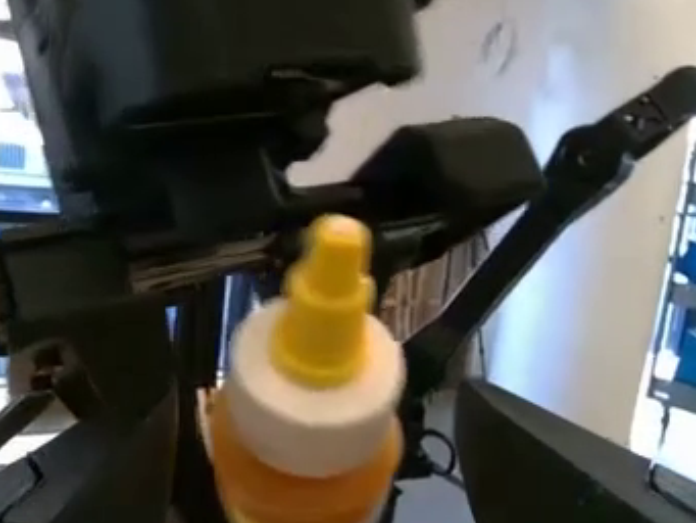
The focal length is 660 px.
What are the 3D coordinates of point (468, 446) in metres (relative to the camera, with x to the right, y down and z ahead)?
(0.018, 0.028, 0.101)

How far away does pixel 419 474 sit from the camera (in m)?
0.73

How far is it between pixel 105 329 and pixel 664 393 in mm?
4260

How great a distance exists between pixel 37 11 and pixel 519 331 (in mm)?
3302

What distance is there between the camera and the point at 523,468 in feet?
0.28

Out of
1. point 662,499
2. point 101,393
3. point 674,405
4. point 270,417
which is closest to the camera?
point 662,499

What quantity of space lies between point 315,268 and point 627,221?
326.3 centimetres

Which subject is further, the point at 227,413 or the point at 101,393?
the point at 101,393

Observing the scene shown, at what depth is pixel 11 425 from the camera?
503 millimetres

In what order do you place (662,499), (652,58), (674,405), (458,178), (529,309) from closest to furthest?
(662,499)
(458,178)
(652,58)
(529,309)
(674,405)

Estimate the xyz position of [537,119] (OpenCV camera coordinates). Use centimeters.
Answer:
(82.9, -63.0, 313.0)

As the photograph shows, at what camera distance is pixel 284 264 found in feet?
0.54

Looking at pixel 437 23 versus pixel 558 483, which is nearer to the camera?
pixel 558 483

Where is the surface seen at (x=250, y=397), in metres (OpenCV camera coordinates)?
(-0.015, 0.020, 0.097)

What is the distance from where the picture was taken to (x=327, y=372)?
0.319ft

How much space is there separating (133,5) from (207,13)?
0.048 feet

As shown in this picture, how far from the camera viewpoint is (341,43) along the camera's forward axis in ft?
0.36

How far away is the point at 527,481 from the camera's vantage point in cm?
8.5

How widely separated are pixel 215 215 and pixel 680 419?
13.963ft

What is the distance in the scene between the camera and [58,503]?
0.06 m

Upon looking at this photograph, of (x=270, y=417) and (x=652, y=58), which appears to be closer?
(x=270, y=417)

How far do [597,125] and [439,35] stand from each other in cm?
288.8

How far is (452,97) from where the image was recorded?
3.33 m
